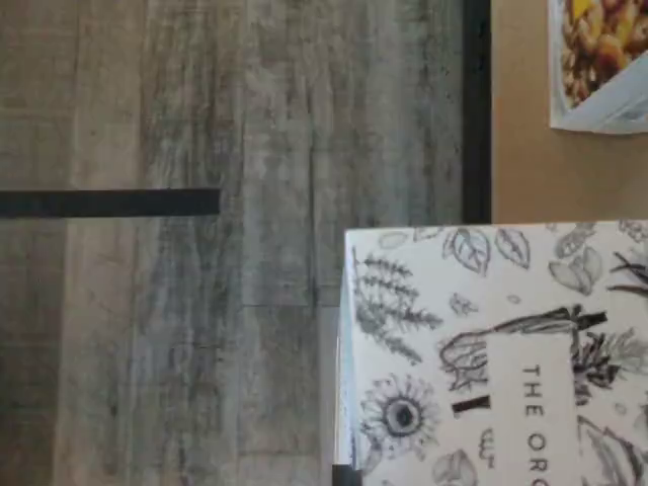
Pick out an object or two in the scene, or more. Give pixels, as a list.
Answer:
- white carton [496, 354]

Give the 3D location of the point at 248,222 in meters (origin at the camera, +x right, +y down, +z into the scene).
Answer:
(-0.058, -0.022, 0.420)

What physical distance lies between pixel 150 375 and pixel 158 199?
0.118 meters

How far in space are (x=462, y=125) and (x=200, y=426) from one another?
10.71 inches

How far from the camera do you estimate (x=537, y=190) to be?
13.85 inches

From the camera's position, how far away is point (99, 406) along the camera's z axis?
404 mm

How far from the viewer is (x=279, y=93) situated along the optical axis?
1.414 ft

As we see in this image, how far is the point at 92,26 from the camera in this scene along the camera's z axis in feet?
1.425

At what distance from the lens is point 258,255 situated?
0.417 meters

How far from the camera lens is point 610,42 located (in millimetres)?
278

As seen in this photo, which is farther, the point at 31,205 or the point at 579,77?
the point at 31,205

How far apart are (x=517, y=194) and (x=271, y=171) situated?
0.548 feet

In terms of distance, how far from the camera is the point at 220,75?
1.415ft

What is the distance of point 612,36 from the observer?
277 millimetres

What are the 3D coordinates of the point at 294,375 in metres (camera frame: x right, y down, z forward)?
(-0.026, 0.081, 0.409)

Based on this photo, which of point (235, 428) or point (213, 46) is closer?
point (235, 428)

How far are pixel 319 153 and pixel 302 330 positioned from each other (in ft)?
0.405

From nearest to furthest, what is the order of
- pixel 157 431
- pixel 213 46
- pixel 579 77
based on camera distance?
pixel 579 77, pixel 157 431, pixel 213 46
